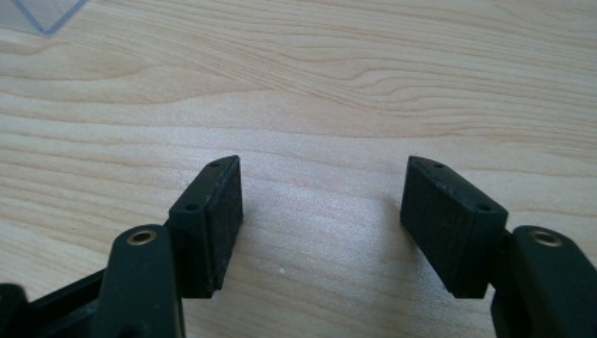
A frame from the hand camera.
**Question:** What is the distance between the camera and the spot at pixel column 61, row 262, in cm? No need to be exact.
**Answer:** ~10 centimeters.

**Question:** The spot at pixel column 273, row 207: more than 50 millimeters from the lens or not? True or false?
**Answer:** True.

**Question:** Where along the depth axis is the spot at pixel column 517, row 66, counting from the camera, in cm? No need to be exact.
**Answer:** ~15 centimeters.

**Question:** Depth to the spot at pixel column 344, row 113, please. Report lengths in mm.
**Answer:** ~131 millimeters.

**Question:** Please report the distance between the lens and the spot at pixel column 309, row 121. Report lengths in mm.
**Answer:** ~129 millimeters.

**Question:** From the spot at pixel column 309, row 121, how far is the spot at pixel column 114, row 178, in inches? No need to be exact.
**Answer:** ~3 inches.

